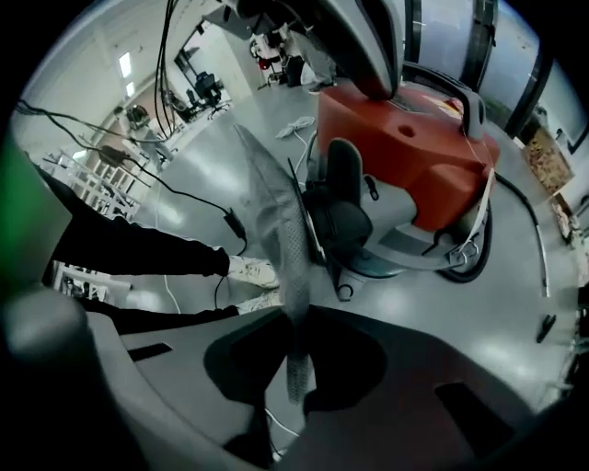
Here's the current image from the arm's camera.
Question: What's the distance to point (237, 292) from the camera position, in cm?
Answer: 52.7 cm.

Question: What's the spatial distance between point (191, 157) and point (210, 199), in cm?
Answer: 96.0 cm.

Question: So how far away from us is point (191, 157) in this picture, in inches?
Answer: 46.9 in.

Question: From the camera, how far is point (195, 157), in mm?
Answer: 1156 mm.

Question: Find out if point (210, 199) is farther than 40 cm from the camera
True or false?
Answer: True.

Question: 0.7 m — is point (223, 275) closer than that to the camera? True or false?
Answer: True.

